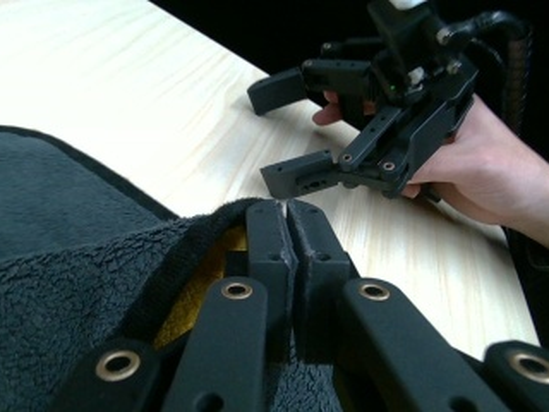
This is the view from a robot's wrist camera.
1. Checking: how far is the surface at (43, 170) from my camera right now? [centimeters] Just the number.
16.1
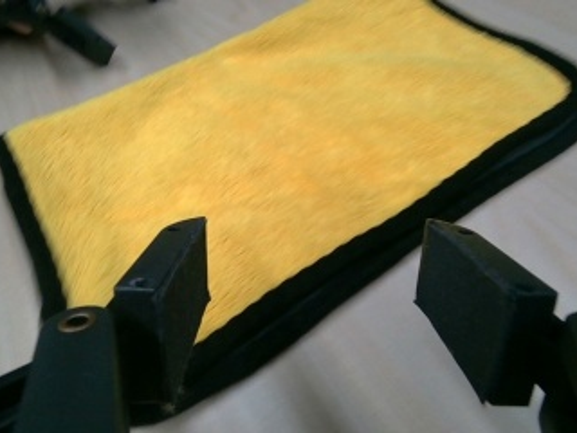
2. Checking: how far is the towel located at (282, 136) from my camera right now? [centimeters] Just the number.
21.6
